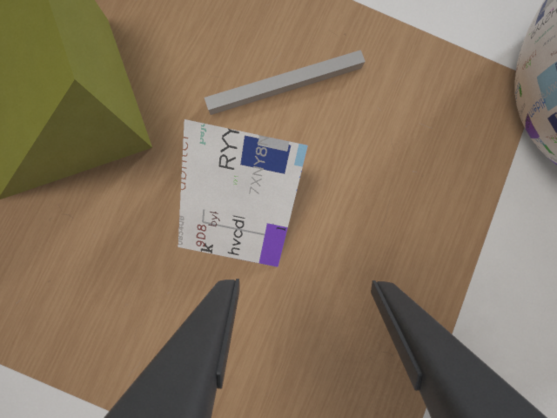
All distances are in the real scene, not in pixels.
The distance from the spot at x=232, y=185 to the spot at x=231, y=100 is 6.0 centimeters.
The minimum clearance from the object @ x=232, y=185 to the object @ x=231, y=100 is 2.1 centimeters.
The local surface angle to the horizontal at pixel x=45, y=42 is 42°.
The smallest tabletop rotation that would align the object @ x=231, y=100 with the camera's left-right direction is 19°.
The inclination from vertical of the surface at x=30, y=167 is 0°.
